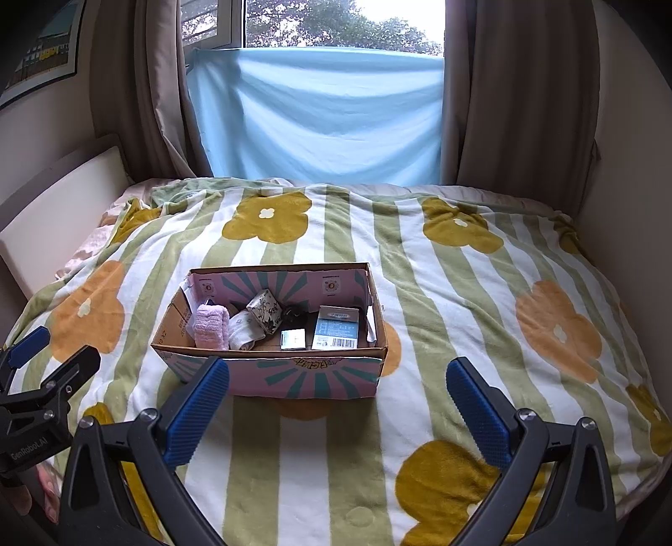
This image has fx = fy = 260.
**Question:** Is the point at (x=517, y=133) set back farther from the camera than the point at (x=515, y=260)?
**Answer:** Yes.

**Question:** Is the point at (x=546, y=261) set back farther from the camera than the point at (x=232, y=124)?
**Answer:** No.

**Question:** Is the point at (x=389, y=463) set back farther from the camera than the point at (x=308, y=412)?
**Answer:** No.

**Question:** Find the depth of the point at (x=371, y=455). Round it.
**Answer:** 0.27 m.

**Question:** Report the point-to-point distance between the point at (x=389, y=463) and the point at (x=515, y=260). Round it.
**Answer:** 0.50 m.

